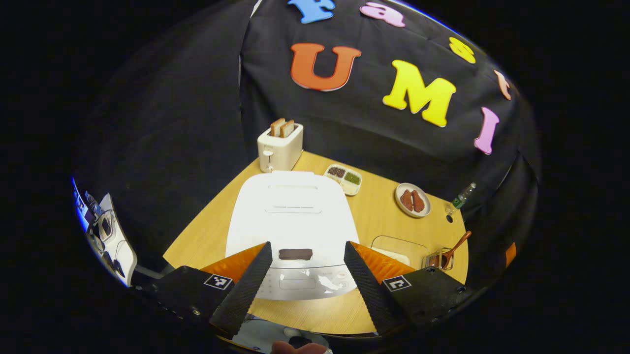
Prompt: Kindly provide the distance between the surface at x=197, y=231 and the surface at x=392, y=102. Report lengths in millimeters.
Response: 908 mm

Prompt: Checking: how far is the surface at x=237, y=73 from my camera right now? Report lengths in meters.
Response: 0.511 m

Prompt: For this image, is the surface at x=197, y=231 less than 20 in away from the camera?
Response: yes

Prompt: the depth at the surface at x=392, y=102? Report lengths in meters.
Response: 0.551 m

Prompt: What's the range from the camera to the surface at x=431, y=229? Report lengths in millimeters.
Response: 470 mm

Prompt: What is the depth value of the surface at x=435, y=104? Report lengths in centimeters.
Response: 47.4 cm

